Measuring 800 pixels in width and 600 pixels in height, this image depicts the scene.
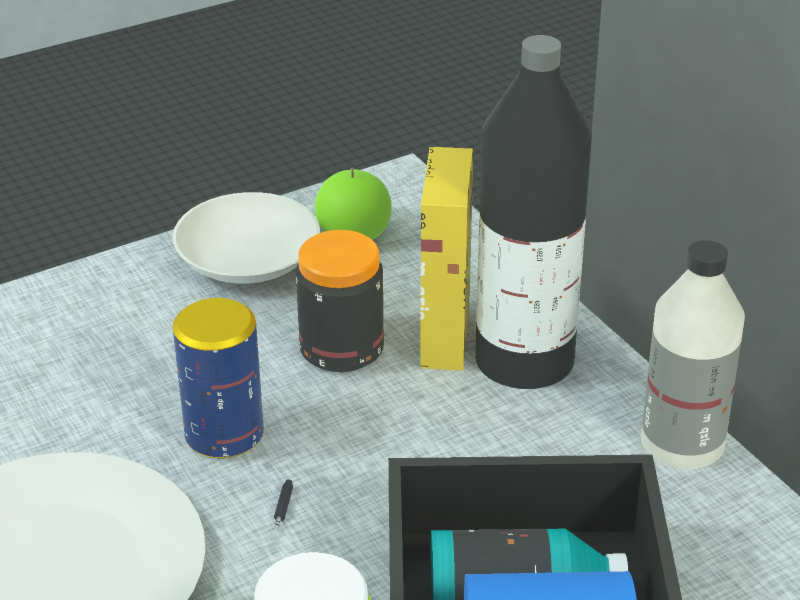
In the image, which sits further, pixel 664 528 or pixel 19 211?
pixel 19 211

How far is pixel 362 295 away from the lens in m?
1.385

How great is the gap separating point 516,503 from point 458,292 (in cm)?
21.2

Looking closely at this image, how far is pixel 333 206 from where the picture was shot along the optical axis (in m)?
1.549

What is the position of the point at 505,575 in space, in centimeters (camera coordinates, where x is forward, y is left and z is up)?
(107.5, -6.9, -18.1)

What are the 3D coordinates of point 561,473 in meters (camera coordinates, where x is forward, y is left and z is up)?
(1.237, -0.122, -0.131)

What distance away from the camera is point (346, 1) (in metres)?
3.601

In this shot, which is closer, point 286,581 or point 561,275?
point 286,581

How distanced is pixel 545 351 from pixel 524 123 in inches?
8.61

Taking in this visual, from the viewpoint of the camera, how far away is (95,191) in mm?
2998

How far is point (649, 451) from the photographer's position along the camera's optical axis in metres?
1.347

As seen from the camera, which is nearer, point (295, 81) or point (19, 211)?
point (19, 211)

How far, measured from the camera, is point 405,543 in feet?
4.150

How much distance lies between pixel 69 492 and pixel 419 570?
290mm

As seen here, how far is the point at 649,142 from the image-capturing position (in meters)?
1.770

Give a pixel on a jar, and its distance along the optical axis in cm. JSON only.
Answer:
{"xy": [340, 301], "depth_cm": 138.1}

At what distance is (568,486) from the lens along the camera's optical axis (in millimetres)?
1245

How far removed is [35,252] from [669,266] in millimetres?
1391
